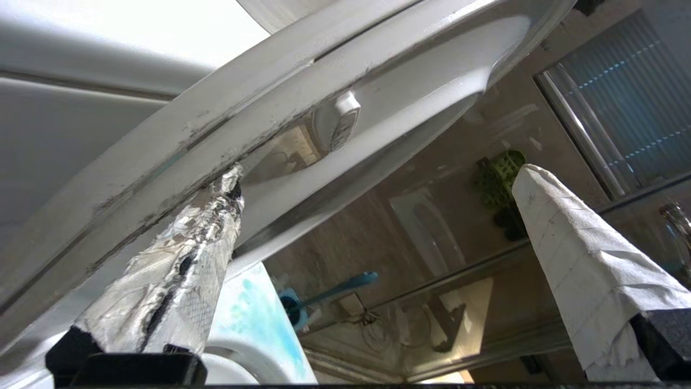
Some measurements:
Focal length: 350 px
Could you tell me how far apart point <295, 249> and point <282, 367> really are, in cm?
48.7 cm.
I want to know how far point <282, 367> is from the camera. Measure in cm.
46.8 cm.
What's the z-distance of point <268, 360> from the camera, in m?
0.456 m.
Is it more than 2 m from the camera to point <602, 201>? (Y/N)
N.
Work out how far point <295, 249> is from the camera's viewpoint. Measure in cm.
94.5 cm.
